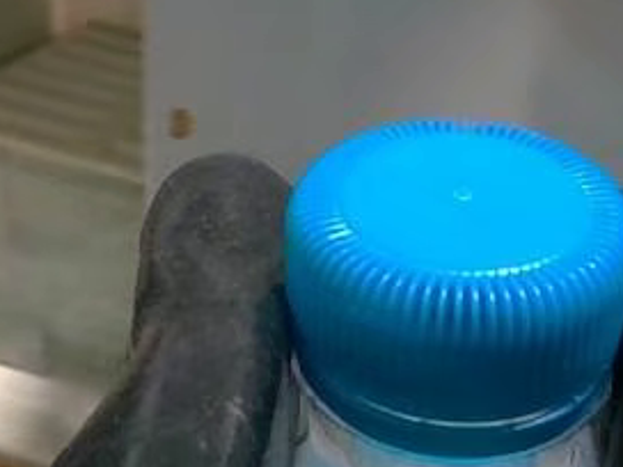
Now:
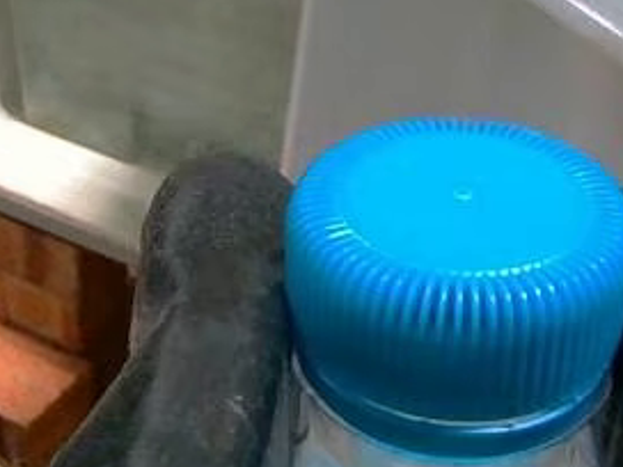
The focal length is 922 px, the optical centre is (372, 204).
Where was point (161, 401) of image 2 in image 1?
on the gripper
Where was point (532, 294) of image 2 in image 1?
moved
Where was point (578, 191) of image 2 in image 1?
on the gripper
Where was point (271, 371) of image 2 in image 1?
on the gripper
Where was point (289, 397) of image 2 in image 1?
on the gripper
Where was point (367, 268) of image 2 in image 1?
moved
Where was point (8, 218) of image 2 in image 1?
out of view
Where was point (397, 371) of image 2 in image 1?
on the gripper
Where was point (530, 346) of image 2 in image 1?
on the gripper
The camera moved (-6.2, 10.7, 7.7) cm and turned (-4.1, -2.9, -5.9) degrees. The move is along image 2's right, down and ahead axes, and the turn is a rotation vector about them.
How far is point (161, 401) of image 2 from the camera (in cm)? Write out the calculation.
Match in image 1: it moves with the camera, so can't triangulate
Depth ≈ 6.0 cm
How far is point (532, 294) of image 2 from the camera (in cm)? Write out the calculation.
Match in image 1: it moved, so can't triangulate
Depth ≈ 6.6 cm
